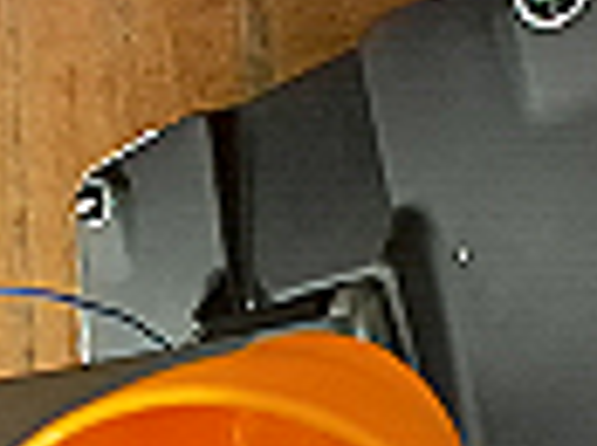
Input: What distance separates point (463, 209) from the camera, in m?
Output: It's roughly 0.483 m from the lens.
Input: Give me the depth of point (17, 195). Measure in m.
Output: Point (17, 195) sits about 1.293 m away.
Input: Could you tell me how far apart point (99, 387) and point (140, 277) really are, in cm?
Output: I get 42.2 cm.
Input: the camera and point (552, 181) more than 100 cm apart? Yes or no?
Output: No.
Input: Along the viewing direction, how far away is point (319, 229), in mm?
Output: 592 mm from the camera.
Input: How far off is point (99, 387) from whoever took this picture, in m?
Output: 0.276 m from the camera.
